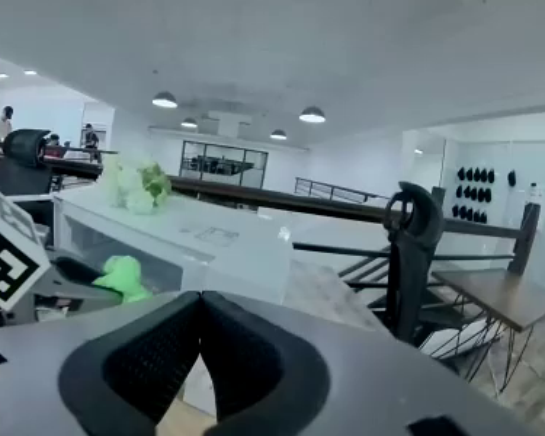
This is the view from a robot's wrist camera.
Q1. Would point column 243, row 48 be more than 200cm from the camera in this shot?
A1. Yes

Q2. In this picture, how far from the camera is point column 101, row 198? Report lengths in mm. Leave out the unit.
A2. 337

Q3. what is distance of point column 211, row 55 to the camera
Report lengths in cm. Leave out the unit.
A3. 377

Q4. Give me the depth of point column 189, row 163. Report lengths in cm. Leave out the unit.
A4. 794

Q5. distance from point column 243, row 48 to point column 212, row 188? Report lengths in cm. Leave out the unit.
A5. 413

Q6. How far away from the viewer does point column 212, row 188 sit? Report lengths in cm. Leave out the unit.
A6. 94

